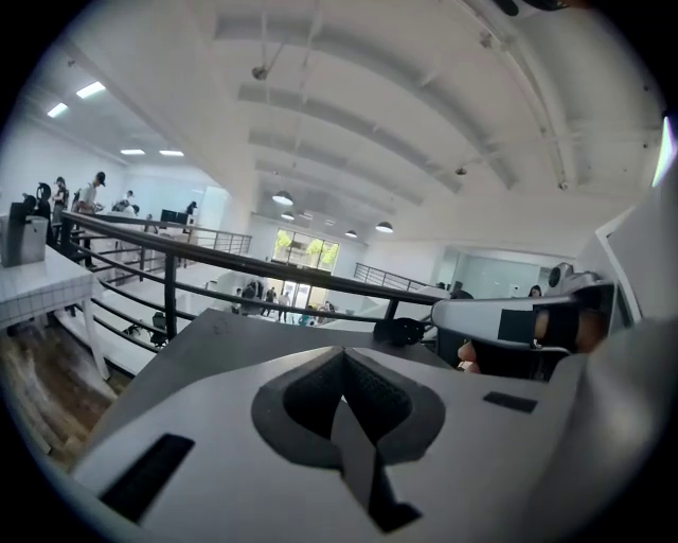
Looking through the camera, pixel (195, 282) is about 2.6 m away.
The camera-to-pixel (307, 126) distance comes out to 2.7 m.
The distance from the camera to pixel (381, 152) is 3.2 m.
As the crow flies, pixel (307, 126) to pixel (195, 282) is 4.0 m.
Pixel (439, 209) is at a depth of 4.2 m.
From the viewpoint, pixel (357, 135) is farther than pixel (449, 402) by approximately 2.6 m.
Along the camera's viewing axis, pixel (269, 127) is 2.8 m out.
